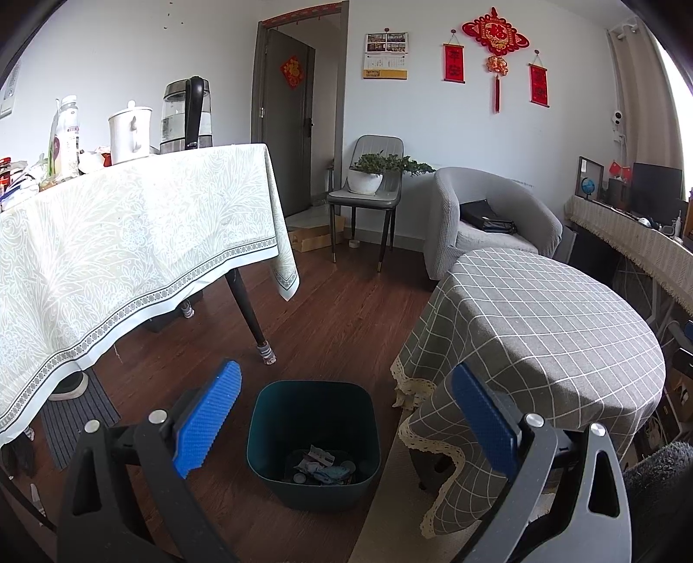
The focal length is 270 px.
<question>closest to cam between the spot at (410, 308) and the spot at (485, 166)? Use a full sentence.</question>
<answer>Of the spot at (410, 308) and the spot at (485, 166), the shallower in depth is the spot at (410, 308).</answer>
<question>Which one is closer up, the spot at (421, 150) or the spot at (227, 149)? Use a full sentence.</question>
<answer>Weighing the spot at (421, 150) against the spot at (227, 149) for camera distance, the nearer is the spot at (227, 149).</answer>
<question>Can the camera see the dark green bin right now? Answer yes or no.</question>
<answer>Yes</answer>
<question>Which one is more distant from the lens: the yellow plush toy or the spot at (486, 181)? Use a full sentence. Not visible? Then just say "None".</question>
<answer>None</answer>
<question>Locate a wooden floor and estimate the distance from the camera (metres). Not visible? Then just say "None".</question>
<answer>(338, 312), 1.22 meters</answer>
